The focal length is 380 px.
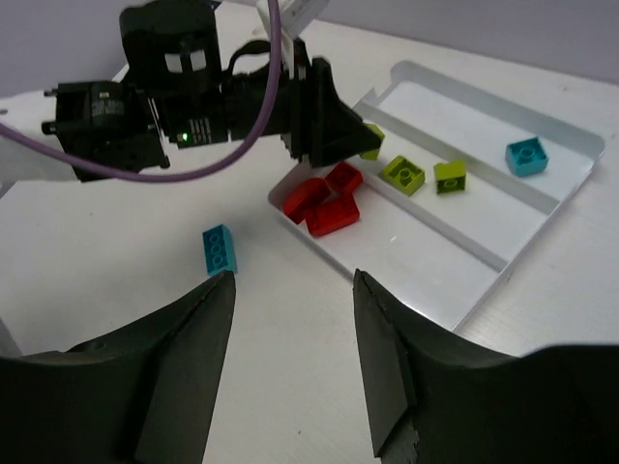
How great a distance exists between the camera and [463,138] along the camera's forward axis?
1.486 ft

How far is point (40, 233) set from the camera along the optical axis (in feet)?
2.118

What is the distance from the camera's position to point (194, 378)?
0.322 ft

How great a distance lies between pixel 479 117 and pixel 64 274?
2.082ft

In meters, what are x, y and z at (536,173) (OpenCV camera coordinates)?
(0.245, -0.070, 0.406)

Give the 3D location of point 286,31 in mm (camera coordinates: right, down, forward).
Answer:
(-19, -170, 310)

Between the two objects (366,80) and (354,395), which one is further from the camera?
(366,80)

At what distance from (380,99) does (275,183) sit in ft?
0.603

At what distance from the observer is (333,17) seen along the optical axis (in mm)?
623

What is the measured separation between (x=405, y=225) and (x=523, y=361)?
15.75 inches

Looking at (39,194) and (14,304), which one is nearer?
(14,304)

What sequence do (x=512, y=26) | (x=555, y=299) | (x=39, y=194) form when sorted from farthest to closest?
(x=39, y=194) > (x=512, y=26) > (x=555, y=299)

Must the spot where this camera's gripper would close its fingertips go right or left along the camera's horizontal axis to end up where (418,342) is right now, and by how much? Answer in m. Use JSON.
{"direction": "right", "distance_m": 0.029}

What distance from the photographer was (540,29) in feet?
1.401

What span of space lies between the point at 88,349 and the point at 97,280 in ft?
1.812

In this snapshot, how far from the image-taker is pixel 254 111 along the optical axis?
0.330 meters

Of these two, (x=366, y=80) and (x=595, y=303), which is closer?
(x=595, y=303)

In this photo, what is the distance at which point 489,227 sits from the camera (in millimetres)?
398

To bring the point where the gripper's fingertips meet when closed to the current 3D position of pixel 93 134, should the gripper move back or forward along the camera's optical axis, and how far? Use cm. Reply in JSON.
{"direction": "forward", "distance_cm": 14.5}

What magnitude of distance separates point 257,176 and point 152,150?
0.224 m

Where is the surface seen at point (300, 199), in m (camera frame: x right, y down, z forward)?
(-0.011, -0.046, 0.454)

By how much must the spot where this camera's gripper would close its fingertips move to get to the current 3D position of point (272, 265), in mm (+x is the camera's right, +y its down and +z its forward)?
(-40, 17, 318)

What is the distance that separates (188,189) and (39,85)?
444 mm

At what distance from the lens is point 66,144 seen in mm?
295

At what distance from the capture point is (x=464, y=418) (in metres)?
0.054

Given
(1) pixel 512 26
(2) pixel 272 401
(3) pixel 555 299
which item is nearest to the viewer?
(3) pixel 555 299

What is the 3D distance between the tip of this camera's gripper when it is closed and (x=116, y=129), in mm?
232
